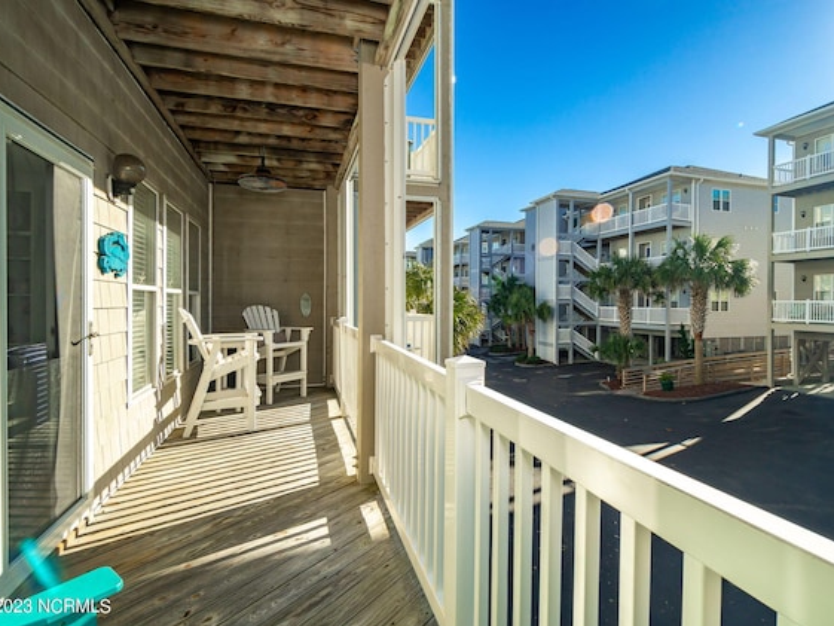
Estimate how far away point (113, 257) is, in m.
2.752
